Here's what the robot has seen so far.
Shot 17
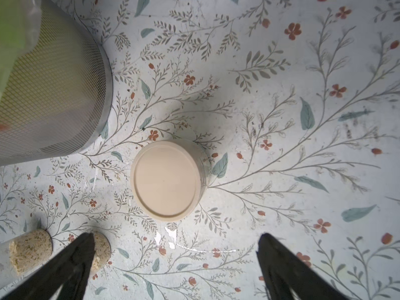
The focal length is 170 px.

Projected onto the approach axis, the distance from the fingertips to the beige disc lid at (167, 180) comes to 0.077 meters.
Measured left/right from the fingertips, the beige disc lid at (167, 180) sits 0.012 meters left.
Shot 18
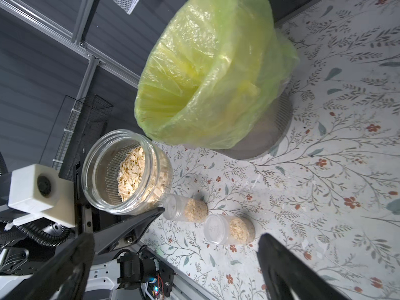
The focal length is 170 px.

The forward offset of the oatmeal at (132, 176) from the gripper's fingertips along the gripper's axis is 0.093 meters.
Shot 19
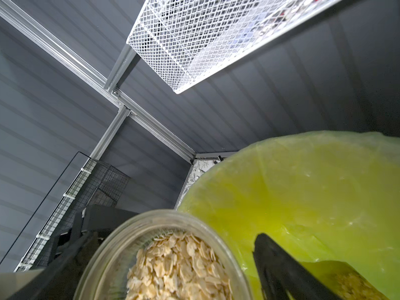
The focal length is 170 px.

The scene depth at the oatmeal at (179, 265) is 0.097 meters.
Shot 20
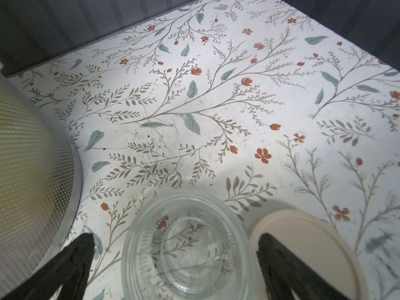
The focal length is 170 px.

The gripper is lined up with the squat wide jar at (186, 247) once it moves 0.008 meters right and 0.059 meters down.
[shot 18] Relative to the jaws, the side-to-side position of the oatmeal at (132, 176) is 0.052 meters left.
